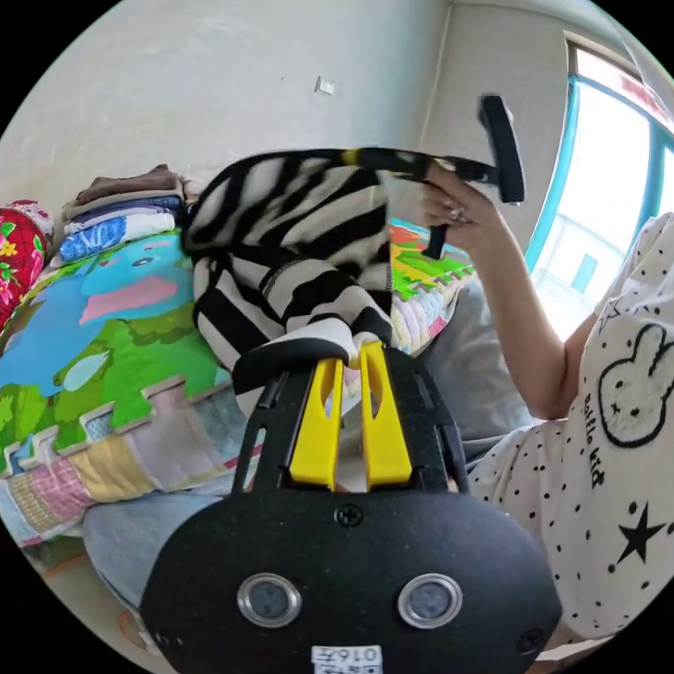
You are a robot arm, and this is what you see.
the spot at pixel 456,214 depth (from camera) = 20 cm
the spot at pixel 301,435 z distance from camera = 7 cm
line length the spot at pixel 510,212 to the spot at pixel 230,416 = 189 cm
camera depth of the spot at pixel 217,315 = 23 cm
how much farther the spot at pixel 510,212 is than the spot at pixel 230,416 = 95 cm
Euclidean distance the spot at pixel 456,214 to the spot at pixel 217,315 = 28 cm
